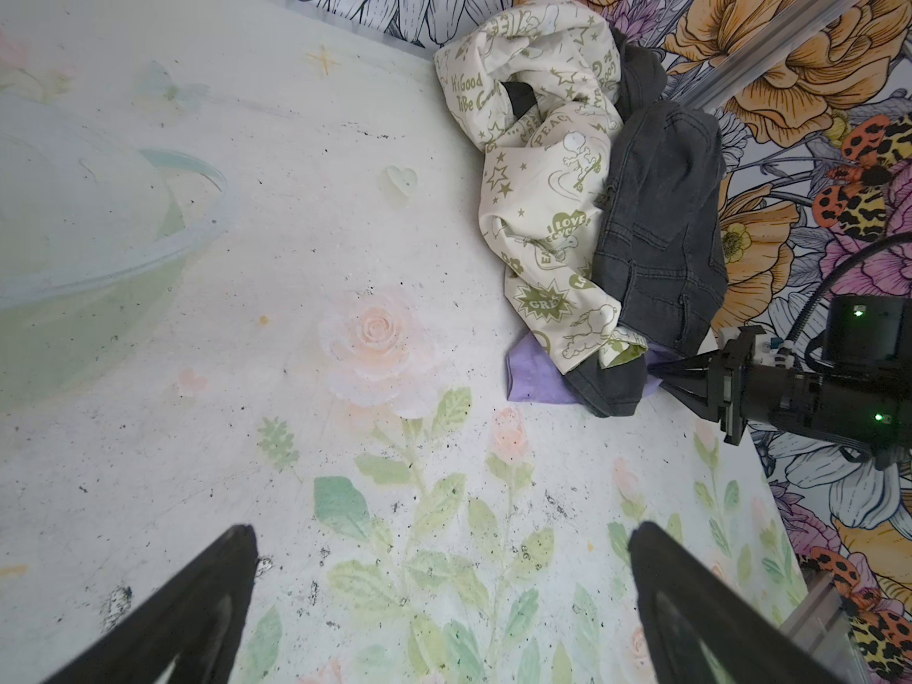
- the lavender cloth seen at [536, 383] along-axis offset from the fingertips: 258 millimeters.
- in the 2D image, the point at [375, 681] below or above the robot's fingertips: Below.
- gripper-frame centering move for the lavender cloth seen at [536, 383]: 95 millimeters to the right, then 128 millimeters down.
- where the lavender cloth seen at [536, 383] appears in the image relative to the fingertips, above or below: Above.
